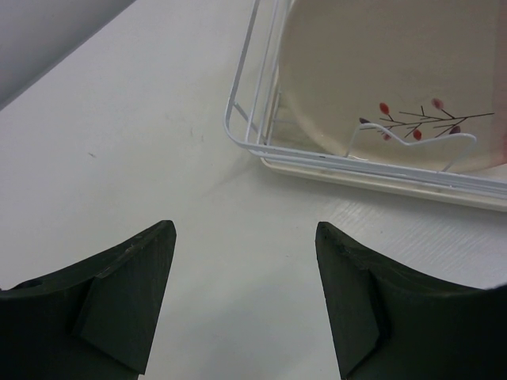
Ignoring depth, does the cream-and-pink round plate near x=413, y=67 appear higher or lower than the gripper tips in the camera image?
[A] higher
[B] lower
[A] higher
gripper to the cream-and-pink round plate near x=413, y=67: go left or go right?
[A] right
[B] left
[A] right
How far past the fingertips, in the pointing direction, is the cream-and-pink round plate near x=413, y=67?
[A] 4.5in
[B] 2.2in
[A] 4.5in
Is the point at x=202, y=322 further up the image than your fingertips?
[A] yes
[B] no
[B] no
